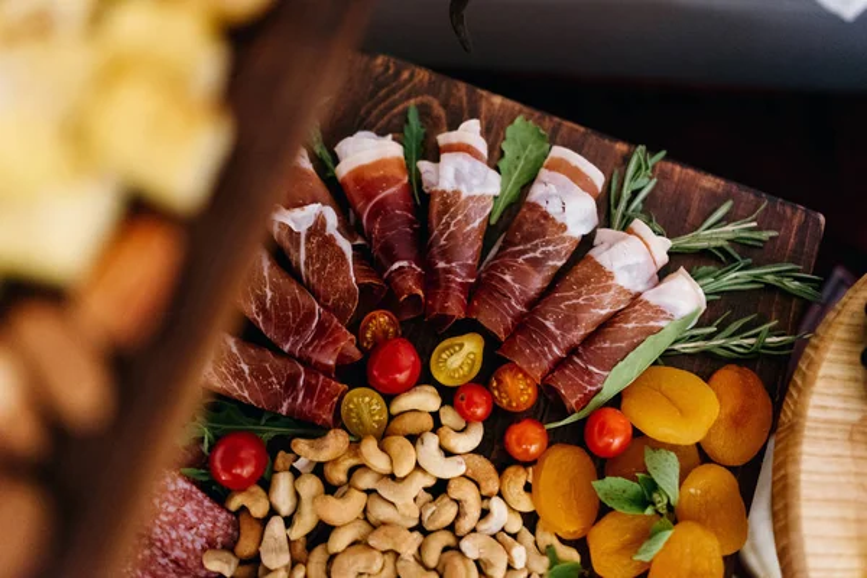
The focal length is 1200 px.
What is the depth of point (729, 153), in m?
0.673
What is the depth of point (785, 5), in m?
0.591
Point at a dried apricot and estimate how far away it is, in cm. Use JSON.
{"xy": [739, 416], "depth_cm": 51.2}
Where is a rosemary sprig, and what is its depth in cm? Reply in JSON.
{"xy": [734, 340], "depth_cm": 52.0}
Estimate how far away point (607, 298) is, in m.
0.510
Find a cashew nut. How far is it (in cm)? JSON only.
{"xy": [305, 506], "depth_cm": 48.5}
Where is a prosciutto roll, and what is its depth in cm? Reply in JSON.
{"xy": [455, 220], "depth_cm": 50.7}
